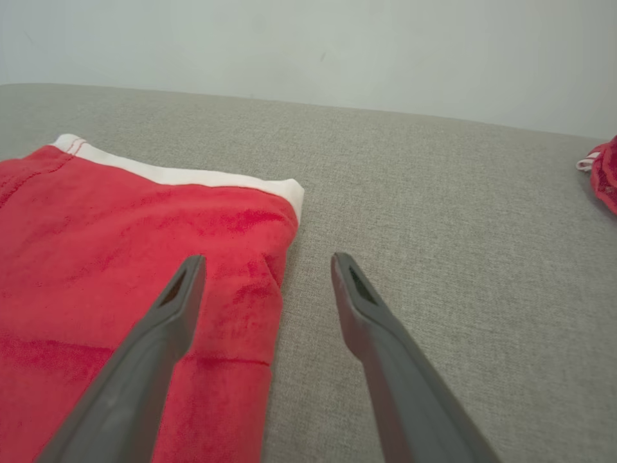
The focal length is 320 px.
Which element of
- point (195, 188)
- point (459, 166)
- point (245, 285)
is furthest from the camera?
point (459, 166)

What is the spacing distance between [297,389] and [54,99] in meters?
0.388

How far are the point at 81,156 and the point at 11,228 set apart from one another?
5.0 cm

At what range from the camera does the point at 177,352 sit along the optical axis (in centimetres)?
7.9

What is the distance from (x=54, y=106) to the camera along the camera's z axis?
30.1 cm

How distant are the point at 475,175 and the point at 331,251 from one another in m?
0.138

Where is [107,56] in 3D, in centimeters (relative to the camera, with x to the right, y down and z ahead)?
(-35.7, -31.2, 52.2)

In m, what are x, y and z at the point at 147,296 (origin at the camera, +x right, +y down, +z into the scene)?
(-0.062, 0.025, 0.116)

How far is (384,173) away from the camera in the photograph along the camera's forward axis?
239 millimetres

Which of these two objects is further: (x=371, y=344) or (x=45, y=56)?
(x=45, y=56)

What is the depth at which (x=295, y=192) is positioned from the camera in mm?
163

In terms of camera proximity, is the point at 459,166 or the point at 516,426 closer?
the point at 516,426

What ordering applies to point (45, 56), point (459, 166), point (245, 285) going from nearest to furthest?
point (245, 285), point (459, 166), point (45, 56)

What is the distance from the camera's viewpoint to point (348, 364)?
144mm

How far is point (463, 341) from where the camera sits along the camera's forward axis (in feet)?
0.509

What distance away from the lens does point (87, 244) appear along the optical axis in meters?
0.124

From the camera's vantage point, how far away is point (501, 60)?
41.7 cm

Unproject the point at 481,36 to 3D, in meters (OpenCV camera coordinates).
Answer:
(0.215, -0.242, 0.405)

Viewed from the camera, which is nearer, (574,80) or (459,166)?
(459,166)

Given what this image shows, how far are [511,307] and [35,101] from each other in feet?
1.532

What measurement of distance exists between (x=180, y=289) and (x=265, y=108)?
0.869 ft

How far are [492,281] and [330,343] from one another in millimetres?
96

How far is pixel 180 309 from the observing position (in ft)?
0.262
